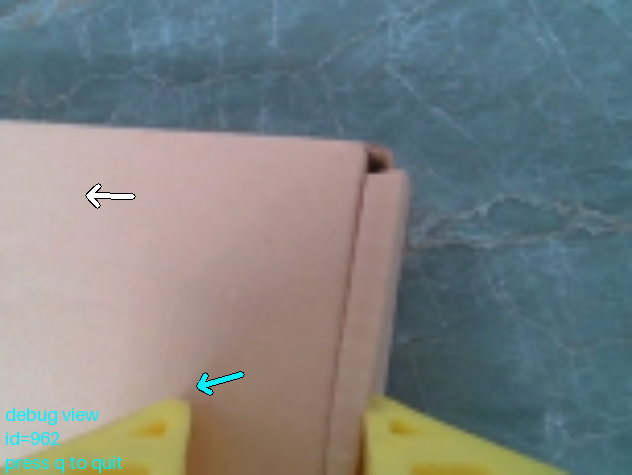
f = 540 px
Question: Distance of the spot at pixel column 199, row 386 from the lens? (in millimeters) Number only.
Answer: 93

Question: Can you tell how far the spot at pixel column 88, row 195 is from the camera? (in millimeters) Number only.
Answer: 102

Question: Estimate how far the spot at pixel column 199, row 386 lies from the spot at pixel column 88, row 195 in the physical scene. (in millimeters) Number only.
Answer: 42

